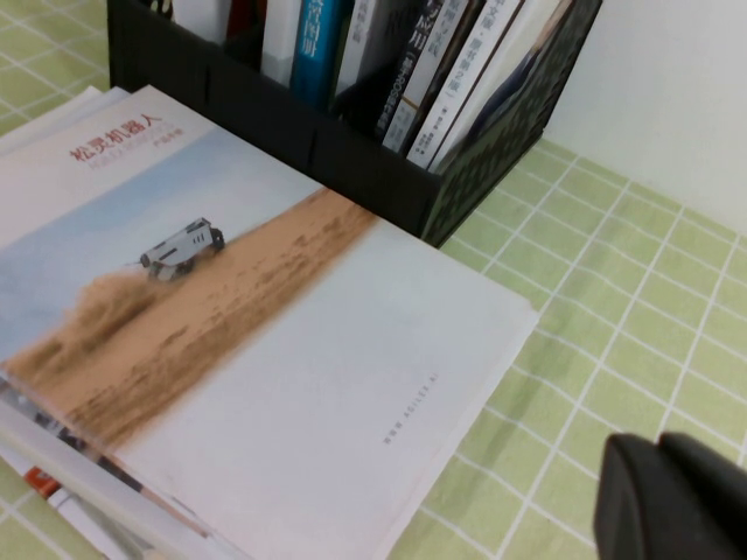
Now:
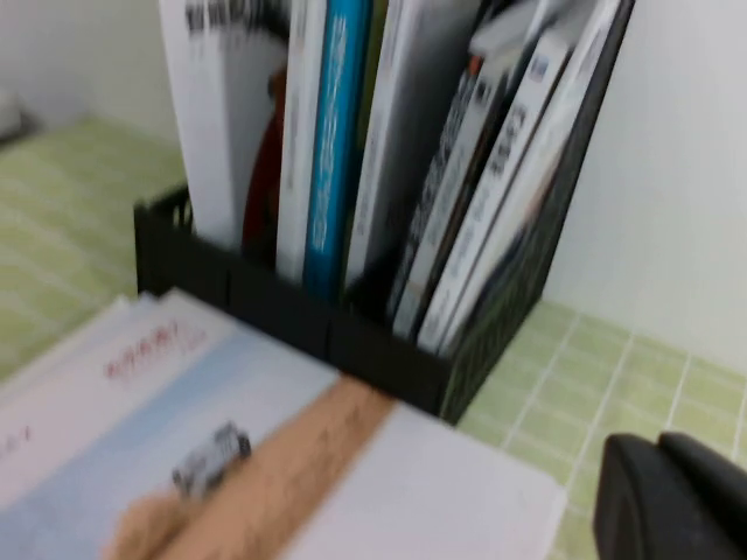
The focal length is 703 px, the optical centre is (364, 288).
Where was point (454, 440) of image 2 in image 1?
[435, 260]
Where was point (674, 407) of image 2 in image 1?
[659, 253]
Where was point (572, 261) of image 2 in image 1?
[578, 98]
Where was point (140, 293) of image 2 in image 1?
[112, 88]
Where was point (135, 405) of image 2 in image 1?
[103, 194]
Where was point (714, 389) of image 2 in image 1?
[703, 241]
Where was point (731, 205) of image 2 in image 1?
out of view
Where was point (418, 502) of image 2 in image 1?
[391, 313]
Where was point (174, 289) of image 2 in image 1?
[149, 82]
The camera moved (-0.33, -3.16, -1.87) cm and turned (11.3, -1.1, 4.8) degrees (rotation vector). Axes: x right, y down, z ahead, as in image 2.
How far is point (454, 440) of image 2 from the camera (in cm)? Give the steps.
In image 1: (435, 260)
Lens distortion: small
With the camera's turn undone = (435, 260) rotated by (-11.3, 1.1, -4.8) degrees = (453, 393)
Parallax in y = 393 - 440 = -47 px
Pixels from centre = 393 - 288 = 105 px
Depth = (focal length × move down - pixels from centre × move ahead) / parallax = (703 × (-3.16) - 105 × (-1.87)) / (-47) = (-2221.48 - (-196.35)) / (-47) = -2025.13 / (-47) = 43.1 cm
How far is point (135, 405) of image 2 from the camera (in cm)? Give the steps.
In image 1: (103, 194)
Lens distortion: small
With the camera's turn undone = (103, 194) rotated by (-11.3, 1.1, -4.8) degrees = (118, 355)
Parallax in y = 355 - 405 = -50 px
Pixels from centre = 355 - 288 = 67 px
Depth = (focal length × move down - pixels from centre × move ahead) / parallax = (703 × (-3.16) - 67 × (-1.87)) / (-50) = (-2221.48 - (-125.29)) / (-50) = -2096.19 / (-50) = 41.9 cm
